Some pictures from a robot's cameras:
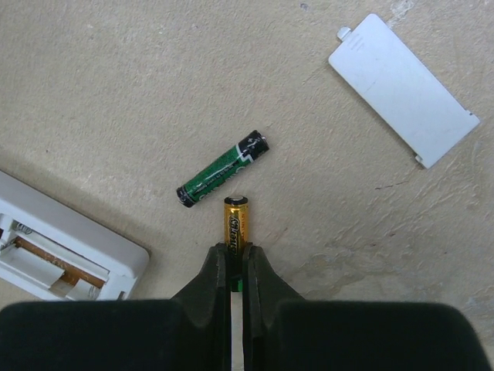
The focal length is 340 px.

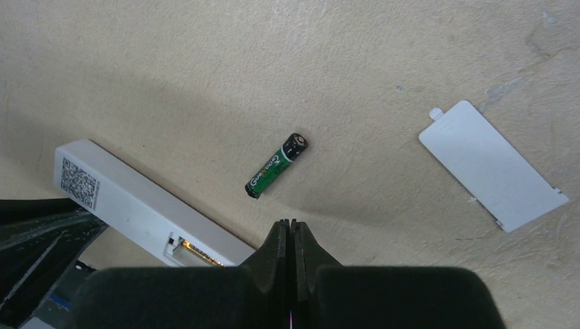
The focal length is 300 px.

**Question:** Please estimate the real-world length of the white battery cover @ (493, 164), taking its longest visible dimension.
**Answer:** 2.6 inches

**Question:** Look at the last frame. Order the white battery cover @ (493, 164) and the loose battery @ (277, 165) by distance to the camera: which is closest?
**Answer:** The white battery cover

